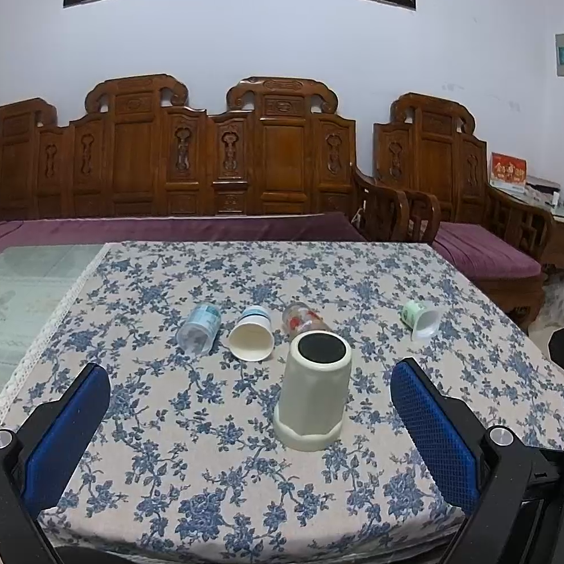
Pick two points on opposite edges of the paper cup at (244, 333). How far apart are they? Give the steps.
True span ≈ 6.7 cm
Opposite edges: (229, 333), (273, 333)
Span in pixels = 273 − 229 = 44 px
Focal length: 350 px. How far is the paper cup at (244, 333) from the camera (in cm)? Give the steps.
Depth = focal length × true span ÷ span in pixels = 350 × 6.7 ÷ 44 = 53.3 cm
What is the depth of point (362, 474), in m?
0.346
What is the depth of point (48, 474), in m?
0.066
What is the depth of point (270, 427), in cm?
42.2
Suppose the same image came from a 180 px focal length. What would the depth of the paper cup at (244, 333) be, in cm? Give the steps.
Depth = focal length × true span ÷ span in pixels = 180 × 6.7 ÷ 44 = 27.4 cm
